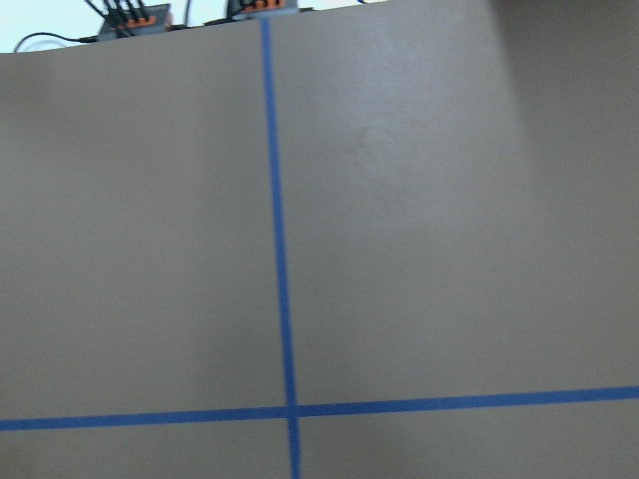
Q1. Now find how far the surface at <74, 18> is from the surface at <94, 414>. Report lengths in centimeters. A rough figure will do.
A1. My estimate is 54 cm.

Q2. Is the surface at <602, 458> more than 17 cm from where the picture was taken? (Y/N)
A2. Y

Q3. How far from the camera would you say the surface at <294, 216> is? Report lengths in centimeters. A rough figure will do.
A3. Depth: 45 cm.

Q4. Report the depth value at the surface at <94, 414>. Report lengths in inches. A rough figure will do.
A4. 17 in or so.

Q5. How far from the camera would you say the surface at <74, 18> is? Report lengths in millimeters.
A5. The camera is 653 mm from the surface at <74, 18>.

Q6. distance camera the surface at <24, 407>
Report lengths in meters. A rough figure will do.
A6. Approximately 0.45 m.

